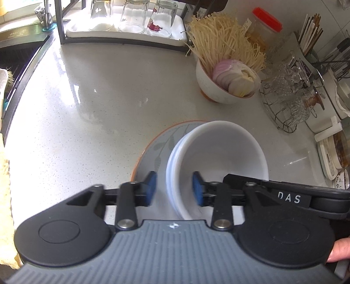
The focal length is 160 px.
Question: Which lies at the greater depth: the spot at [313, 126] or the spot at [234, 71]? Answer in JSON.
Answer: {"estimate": "spot at [313, 126]"}

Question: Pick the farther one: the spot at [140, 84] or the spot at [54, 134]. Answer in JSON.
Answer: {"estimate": "spot at [140, 84]"}

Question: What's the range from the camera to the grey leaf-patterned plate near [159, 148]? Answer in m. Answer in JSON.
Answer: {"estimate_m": 0.190}

